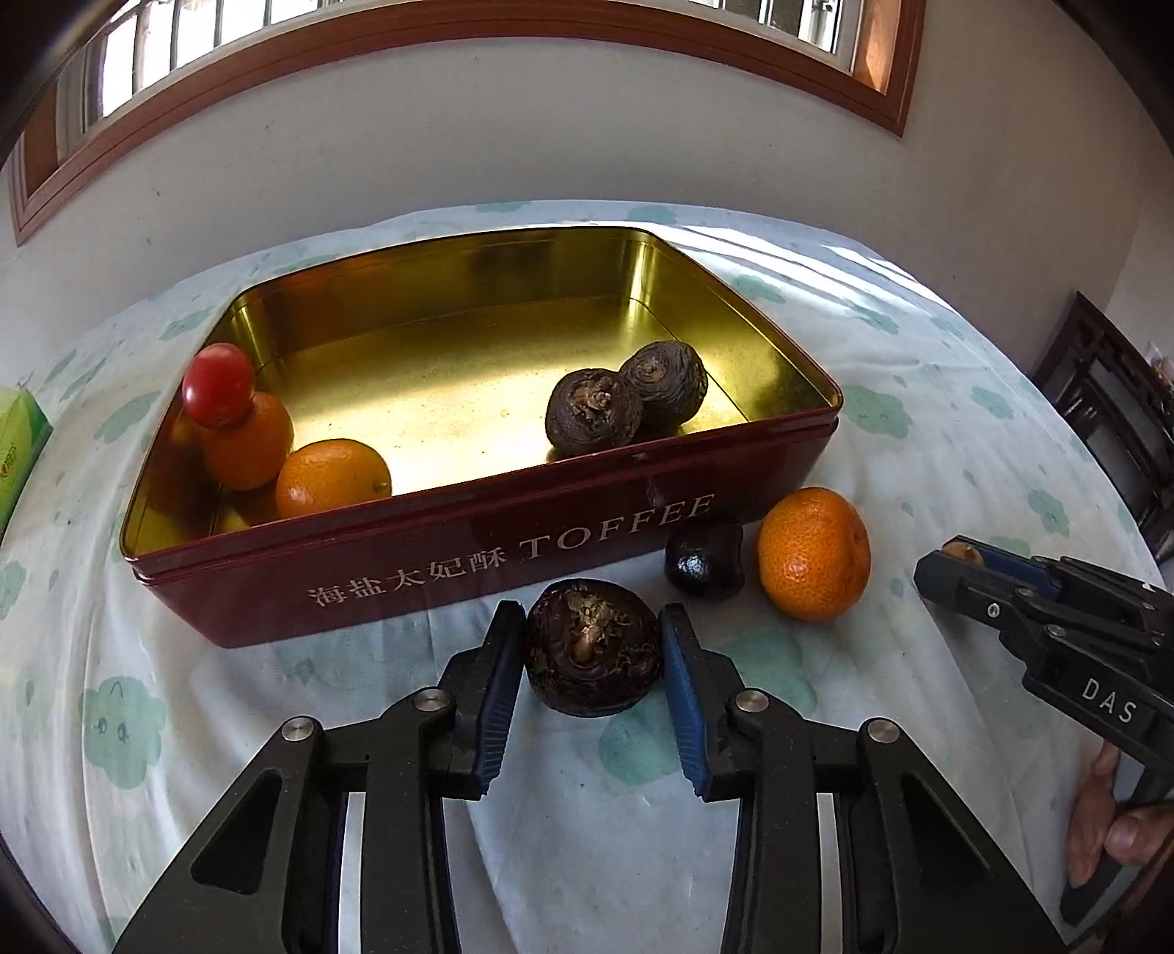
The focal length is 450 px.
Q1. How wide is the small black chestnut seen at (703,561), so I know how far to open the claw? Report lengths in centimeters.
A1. 2.3 centimeters

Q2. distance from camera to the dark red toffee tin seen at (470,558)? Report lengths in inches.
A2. 4.5 inches

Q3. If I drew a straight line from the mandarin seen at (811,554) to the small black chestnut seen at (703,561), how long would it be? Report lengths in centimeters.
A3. 3.2 centimeters

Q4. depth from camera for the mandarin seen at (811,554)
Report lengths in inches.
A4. 4.5 inches

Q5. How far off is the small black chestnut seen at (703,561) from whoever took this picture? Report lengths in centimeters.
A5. 12.7 centimeters

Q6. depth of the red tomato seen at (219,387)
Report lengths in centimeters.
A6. 11.3 centimeters

